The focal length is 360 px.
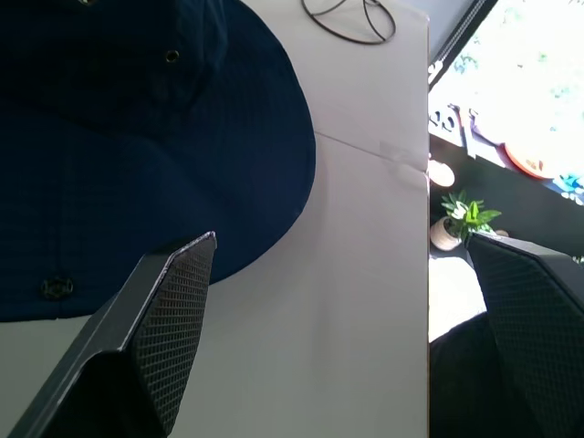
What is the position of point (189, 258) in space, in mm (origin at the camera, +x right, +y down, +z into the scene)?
(-23, 9, 83)

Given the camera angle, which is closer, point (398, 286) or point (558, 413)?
point (558, 413)

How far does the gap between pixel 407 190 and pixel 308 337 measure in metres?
0.205

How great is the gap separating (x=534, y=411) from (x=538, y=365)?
1.1 centimetres

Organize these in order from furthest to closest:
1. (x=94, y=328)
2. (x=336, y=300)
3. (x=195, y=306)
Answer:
(x=336, y=300)
(x=195, y=306)
(x=94, y=328)

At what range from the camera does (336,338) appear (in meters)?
0.270

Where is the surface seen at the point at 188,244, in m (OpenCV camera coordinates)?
(-0.023, 0.006, 0.084)

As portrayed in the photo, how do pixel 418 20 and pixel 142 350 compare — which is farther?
pixel 418 20

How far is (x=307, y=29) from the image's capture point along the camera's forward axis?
18.94 inches

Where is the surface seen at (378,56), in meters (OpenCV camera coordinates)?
(0.127, -0.229, 0.510)

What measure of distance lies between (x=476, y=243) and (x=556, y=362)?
1.51 inches

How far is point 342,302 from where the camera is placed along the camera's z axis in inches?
11.30

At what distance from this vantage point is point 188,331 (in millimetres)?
80

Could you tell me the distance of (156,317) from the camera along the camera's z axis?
0.065 meters

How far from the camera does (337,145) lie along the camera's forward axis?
14.96 inches

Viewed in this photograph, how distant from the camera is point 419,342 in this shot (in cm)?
29.7

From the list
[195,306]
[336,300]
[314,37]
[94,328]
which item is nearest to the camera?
[94,328]

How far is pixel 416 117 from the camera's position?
464mm

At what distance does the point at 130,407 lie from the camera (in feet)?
0.200

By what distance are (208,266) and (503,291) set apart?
0.241ft

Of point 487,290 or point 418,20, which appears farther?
point 418,20

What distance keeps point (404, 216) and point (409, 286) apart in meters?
0.077
